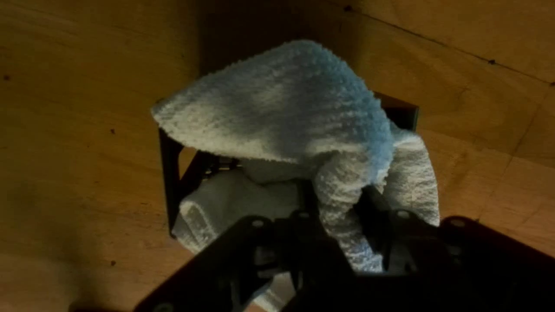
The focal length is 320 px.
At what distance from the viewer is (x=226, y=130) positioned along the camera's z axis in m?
0.14

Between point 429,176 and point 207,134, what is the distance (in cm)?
11.5

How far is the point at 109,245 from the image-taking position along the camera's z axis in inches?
12.85

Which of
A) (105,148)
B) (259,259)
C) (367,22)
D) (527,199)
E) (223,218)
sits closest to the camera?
(259,259)

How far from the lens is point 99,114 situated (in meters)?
0.28

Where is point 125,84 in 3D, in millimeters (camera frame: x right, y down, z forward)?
(-132, -64, 274)

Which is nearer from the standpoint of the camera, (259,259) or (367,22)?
(259,259)

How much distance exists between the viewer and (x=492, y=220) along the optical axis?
0.35 meters

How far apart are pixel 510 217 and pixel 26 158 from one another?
1.605ft

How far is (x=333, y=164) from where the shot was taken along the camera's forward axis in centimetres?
13.9

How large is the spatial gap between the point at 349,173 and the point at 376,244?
0.04 m

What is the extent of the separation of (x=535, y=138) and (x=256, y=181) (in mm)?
301

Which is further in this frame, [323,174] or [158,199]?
[158,199]

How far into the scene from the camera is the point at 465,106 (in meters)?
0.30

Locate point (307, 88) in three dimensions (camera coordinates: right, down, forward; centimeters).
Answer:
(1.1, -2.8, 12.9)

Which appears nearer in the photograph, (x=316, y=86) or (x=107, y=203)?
(x=316, y=86)

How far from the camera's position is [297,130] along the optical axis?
0.13 meters

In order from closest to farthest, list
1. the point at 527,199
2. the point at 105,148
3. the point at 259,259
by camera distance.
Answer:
the point at 259,259 → the point at 105,148 → the point at 527,199

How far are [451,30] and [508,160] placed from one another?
147 mm

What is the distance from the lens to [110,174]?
30.0cm

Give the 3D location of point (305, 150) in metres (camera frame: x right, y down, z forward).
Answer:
(0.012, -0.003, 0.139)

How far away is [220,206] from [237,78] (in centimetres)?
7.0

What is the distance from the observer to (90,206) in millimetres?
310
